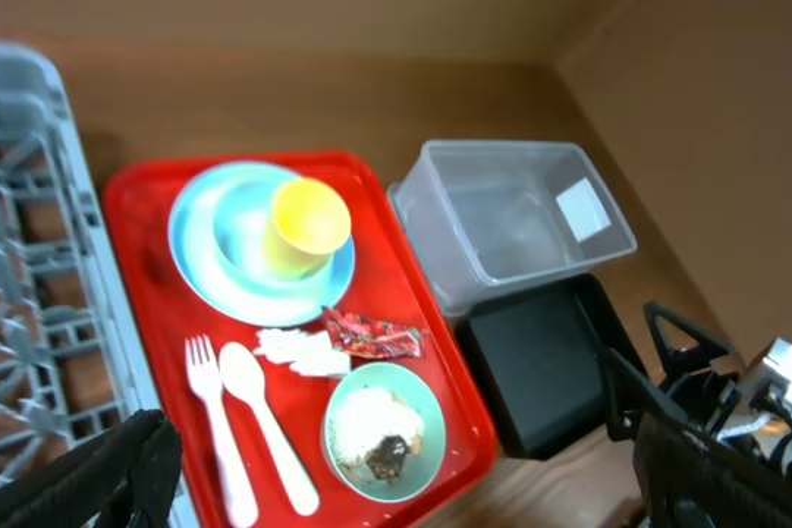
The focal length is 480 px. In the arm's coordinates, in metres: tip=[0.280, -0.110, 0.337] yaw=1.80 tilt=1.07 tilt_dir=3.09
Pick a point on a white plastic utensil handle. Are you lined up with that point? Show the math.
White plastic utensil handle: at (232, 467)
Spot straight below the gripper: (198, 517)
Gap right in the picture ≈ 0.017 m
Gap up in the picture ≈ 0.038 m
Picture right, in the arm's axes = (cos(yaw), sin(yaw)) = (cos(1.80), sin(1.80)) = (-0.227, 0.974)
Picture up, in the arm's axes = (-sin(yaw), cos(yaw)) = (-0.974, -0.227)
Move = gap right · picture right + gap up · picture up = 0.017 · (-0.227, 0.974) + 0.038 · (-0.974, -0.227) = (-0.041, 0.008) m
New position = tip + move = (0.280, -0.110) + (-0.041, 0.008) = (0.239, -0.102) m
Distance to move = √((-0.041)² + 0.008²) = 0.042 m
Lined up (within 0.02 m)? 0.042 ≥ 0.02, so no
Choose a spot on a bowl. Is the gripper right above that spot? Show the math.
Bowl: at (387, 376)
Spot straight below the gripper: (198, 517)
Gap right in the picture ≈ 0.146 m
Gap up in the picture ≈ 0.129 m
Picture right, in the arm's axes = (cos(yaw), sin(yaw)) = (cos(1.80), sin(1.80)) = (-0.227, 0.974)
Picture up, in the arm's axes = (-sin(yaw), cos(yaw)) = (-0.974, -0.227)
Move = gap right · picture right + gap up · picture up = 0.146 · (-0.227, 0.974) + 0.129 · (-0.974, -0.227) = (-0.159, 0.113) m
New position = tip + move = (0.280, -0.110) + (-0.159, 0.113) = (0.121, 0.003) m
Distance to move = √((-0.159)² + 0.113²) = 0.195 m
Lined up (within 0.02 m)? 0.195 ≥ 0.02, so no
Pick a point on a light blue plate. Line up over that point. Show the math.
Light blue plate: at (222, 203)
Spot straight below the gripper: (198, 517)
Gap right in the picture ≈ -0.040 m (as if seen from straight overhead; perspective puts the point's pixel right of the landing spot)
Gap up in the picture ≈ 0.259 m
Picture right, in the arm's axes = (cos(yaw), sin(yaw)) = (cos(1.80), sin(1.80)) = (-0.227, 0.974)
Picture up, in the arm's axes = (-sin(yaw), cos(yaw)) = (-0.974, -0.227)
Move = gap right · picture right + gap up · picture up = -0.040 · (-0.227, 0.974) + 0.259 · (-0.974, -0.227) = (-0.243, -0.098) m
New position = tip + move = (0.280, -0.110) + (-0.243, -0.098) = (0.037, -0.208) m
Distance to move = √((-0.243)² + (-0.098)²) = 0.262 m
Lined up to begin with (within 0.02 m)? 0.262 ≥ 0.02, so no
